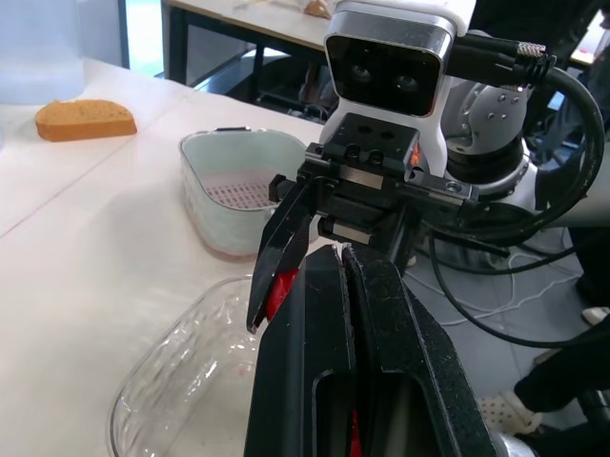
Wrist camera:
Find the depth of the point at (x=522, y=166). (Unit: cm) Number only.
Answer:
27.7
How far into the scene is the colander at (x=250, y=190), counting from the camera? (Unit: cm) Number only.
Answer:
45.1
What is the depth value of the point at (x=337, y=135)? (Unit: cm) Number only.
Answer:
16.3
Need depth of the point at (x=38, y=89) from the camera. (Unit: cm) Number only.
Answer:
52.2
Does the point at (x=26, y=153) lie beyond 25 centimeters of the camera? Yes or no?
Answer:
yes
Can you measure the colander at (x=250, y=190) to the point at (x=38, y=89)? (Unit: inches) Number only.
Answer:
13.9
